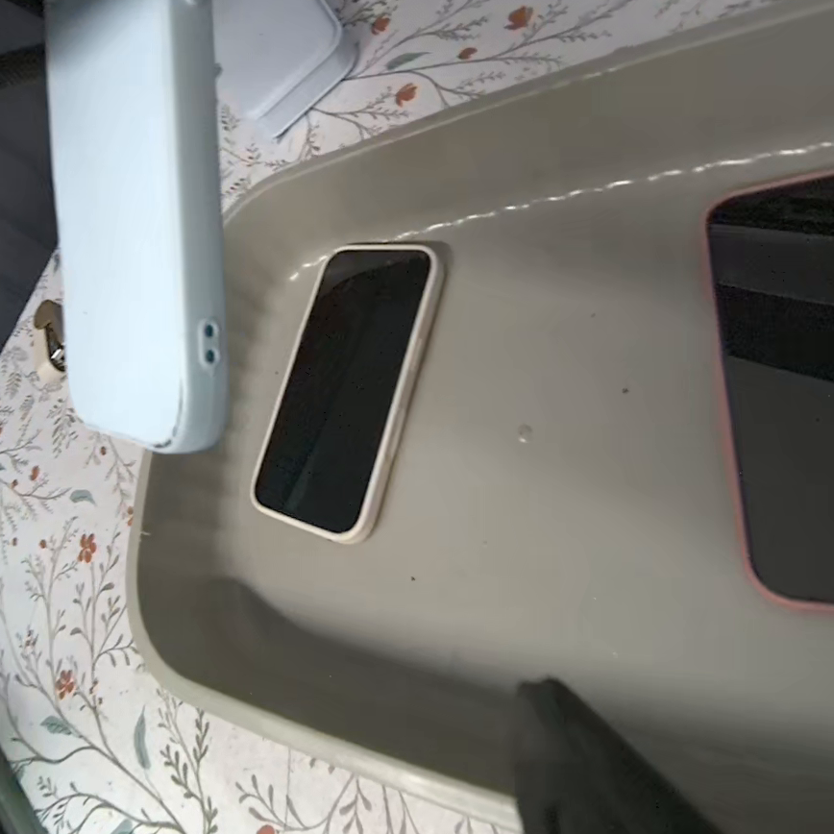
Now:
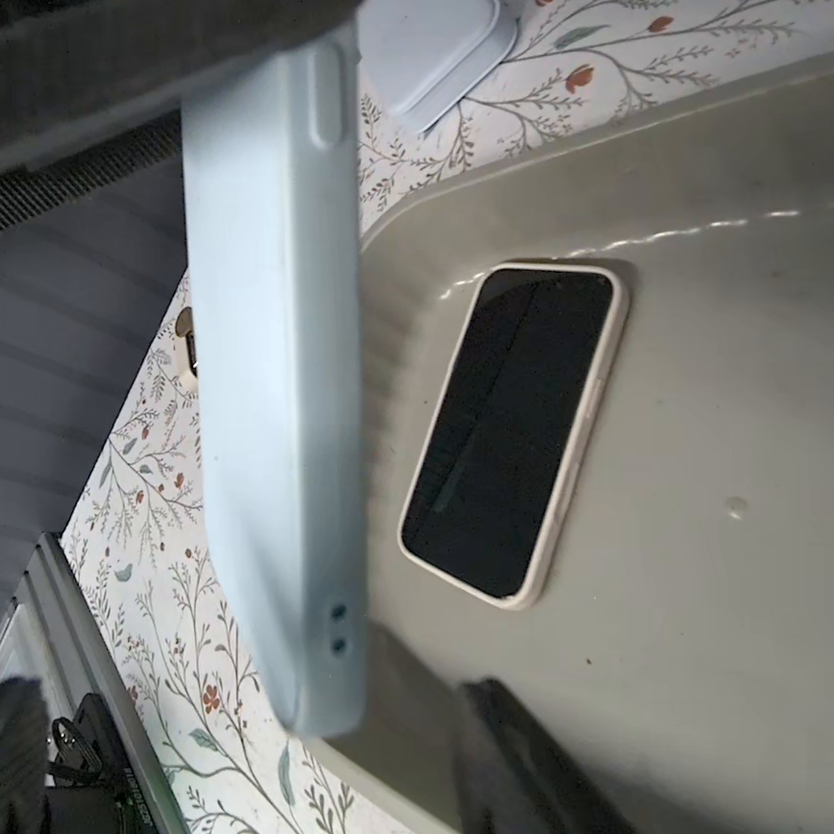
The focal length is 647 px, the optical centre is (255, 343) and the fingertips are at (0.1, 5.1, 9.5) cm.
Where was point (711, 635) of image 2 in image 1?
[507, 539]
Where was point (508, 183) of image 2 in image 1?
[348, 167]
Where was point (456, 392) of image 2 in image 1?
[303, 361]
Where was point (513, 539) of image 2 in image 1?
[351, 483]
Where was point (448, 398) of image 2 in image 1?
[296, 369]
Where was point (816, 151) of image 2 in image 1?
[575, 145]
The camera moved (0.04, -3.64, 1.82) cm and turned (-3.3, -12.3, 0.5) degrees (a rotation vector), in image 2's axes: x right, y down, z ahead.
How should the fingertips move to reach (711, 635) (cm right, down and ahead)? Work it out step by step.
In image 1: (507, 539)
Lens distortion: small
Without the rotation = (507, 539) rotated by (3.3, 12.3, -0.5) degrees = (680, 516)
Parallax in y = 516 − 635 = -119 px
Pixels from centre = 516 − 343 = 173 px
Depth = (focal length × move down − pixels from centre × move ahead) ÷ parallax = (647 × (-3.64) − 173 × 1.82) ÷ (-119) = (-2355.08 − 314.86) ÷ (-119) = -2669.94 ÷ (-119) = 22.4 cm
Right of the camera ≈ 15.9 cm
Down from the camera ≈ 9.5 cm
From the fingertips = (right, down, depth) − fingertips = (15.9, 9.5, 22.4) − (0.1, 5.1, 9.5) = (15.8, 4.4, 12.9) cm
Between the fingers? no
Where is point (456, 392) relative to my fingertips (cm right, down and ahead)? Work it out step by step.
In image 1: (303, 361)
Lens distortion: small
Without the rotation = (303, 361) rotated by (3.3, 12.3, -0.5) degrees = (447, 322)
Parallax in y = 322 − 392 = -70 px
Pixels from centre = 322 − 343 = -21 px
Depth = (focal length × move down − pixels from centre × move ahead) ÷ parallax = (647 × (-3.64) − (-21) × 1.82) ÷ (-70) = (-2355.08 − (-38.22)) ÷ (-70) = -2316.86 ÷ (-70) = 33.1 cm
Right of the camera ≈ 10.3 cm
Down from the camera ≈ 2.3 cm
From the fingertips = (right, down, depth) − fingertips = (10.3, 2.3, 33.1) − (0.1, 5.1, 9.5) = (10.2, -2.8, 23.6) cm
Between the fingers? no
